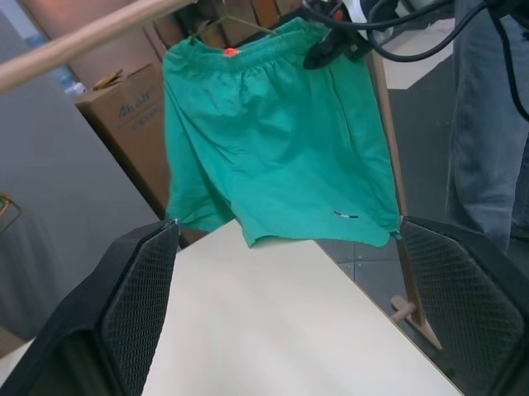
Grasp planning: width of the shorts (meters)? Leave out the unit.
0.327
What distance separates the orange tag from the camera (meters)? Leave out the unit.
0.475
